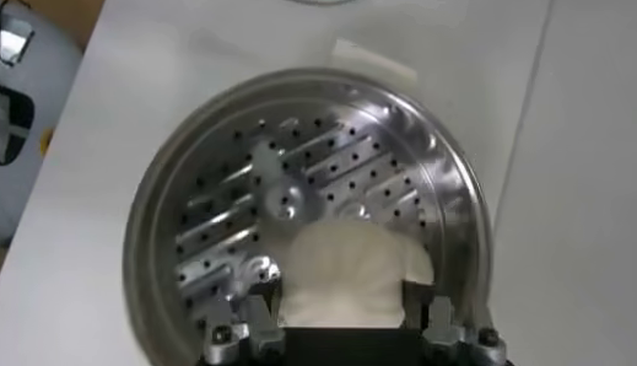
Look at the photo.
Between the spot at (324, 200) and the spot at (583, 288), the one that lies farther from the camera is the spot at (583, 288).
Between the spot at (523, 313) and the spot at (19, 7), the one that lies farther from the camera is the spot at (19, 7).
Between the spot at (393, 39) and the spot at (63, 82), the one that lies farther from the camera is the spot at (63, 82).
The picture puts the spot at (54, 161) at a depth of 19.1 in.
